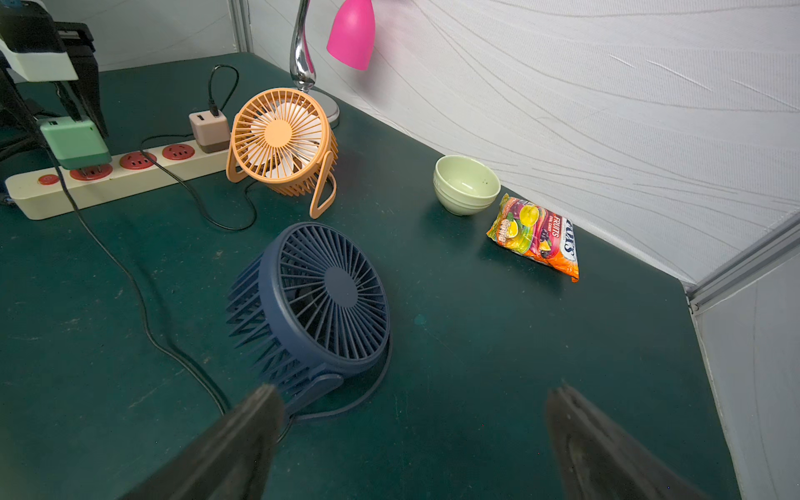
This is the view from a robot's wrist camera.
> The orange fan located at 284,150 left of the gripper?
yes
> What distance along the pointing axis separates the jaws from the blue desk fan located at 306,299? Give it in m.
0.111 meters
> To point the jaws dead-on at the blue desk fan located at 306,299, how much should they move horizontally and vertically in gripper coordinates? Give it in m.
left 0.082 meters; down 0.041 meters
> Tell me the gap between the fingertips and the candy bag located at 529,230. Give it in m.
0.422 meters
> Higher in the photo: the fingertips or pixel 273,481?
the fingertips
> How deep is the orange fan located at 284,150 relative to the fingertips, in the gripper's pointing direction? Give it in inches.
12.9 inches
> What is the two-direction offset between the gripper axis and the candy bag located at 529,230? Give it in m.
right 0.193 meters; down 0.097 meters
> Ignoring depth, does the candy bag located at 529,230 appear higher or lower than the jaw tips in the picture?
higher
